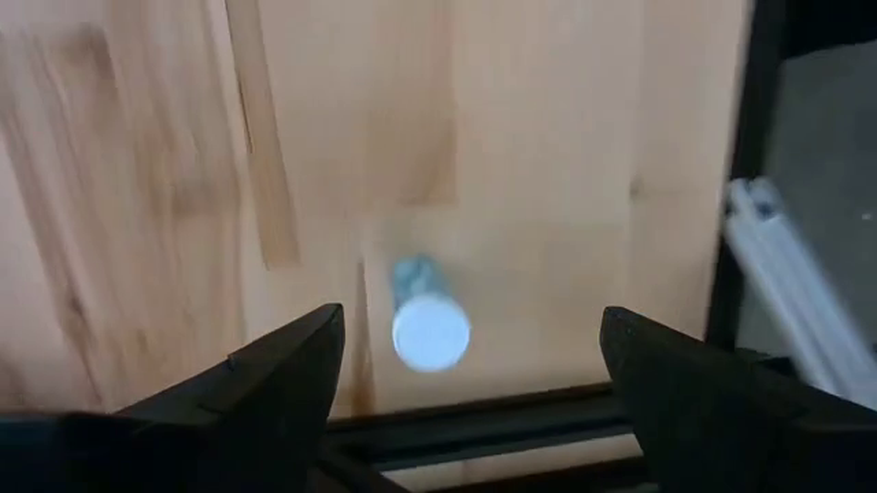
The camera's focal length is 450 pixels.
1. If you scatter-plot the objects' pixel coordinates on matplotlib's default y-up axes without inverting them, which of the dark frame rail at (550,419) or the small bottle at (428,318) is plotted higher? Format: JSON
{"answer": "the dark frame rail"}
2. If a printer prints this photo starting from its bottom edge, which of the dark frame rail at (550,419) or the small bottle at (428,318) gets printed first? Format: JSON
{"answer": "the dark frame rail"}
